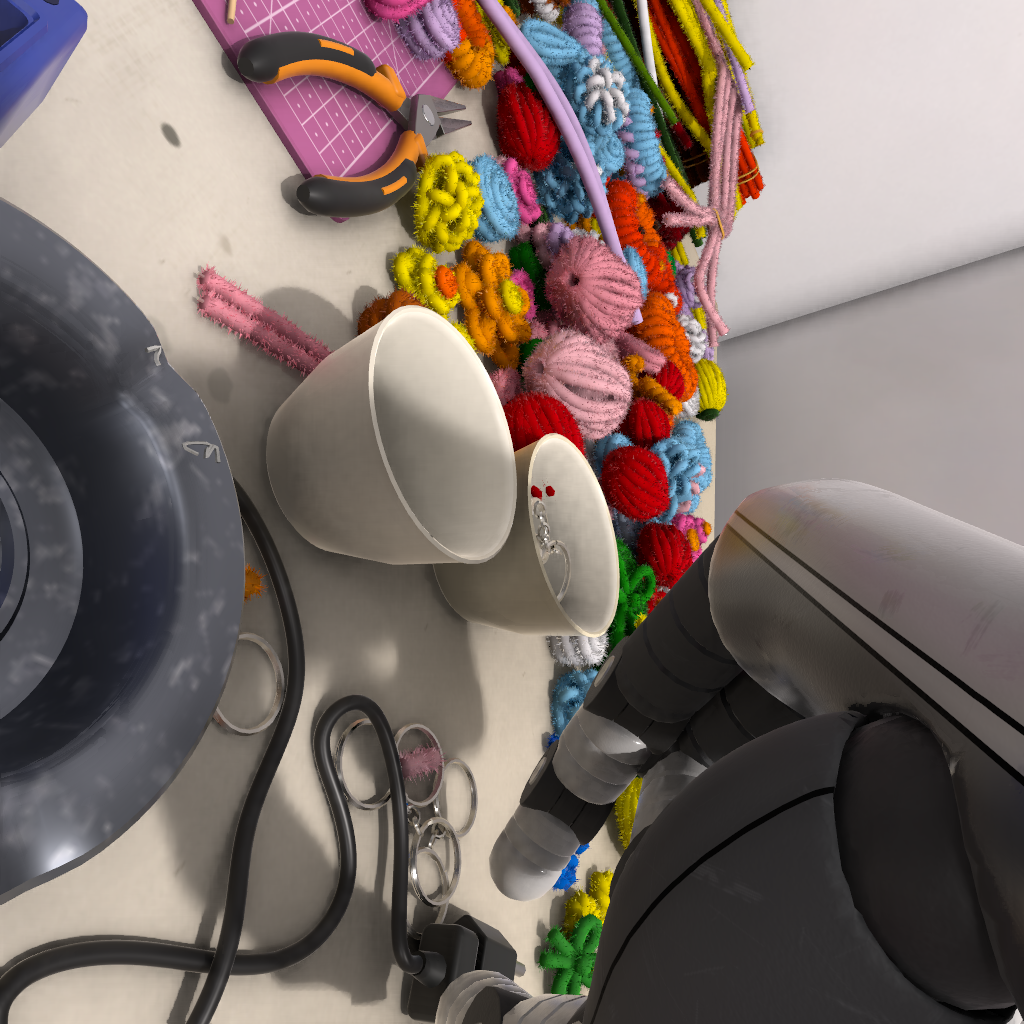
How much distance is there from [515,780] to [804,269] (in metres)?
0.75

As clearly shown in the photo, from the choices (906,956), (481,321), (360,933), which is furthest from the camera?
(481,321)

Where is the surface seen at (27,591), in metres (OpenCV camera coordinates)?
(-0.092, 0.015, 0.160)

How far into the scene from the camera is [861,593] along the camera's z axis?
0.377 ft

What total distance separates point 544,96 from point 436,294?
0.560 feet

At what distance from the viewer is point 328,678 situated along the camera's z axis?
0.23 m

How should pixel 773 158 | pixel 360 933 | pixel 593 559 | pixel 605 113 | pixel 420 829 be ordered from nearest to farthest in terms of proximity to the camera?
1. pixel 360 933
2. pixel 420 829
3. pixel 593 559
4. pixel 605 113
5. pixel 773 158

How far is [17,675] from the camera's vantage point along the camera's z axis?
155mm

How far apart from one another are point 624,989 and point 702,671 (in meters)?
0.09

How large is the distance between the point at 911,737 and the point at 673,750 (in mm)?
121

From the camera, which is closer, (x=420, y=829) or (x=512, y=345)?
(x=420, y=829)

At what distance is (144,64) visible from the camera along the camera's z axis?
0.724 ft

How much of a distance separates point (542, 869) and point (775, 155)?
2.543 ft

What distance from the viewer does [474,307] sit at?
0.35 meters

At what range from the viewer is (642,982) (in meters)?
0.11

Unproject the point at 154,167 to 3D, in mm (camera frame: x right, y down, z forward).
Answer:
(-91, -88, 216)

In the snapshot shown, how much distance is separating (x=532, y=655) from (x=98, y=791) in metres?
0.22

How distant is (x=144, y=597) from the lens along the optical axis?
16.3 centimetres

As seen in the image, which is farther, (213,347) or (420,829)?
(420,829)

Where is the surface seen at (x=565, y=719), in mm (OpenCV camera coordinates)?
(22, 84, 340)

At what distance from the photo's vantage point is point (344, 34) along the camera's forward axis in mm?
311

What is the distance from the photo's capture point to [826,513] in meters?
0.14

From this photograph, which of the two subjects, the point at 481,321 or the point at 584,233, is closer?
the point at 481,321
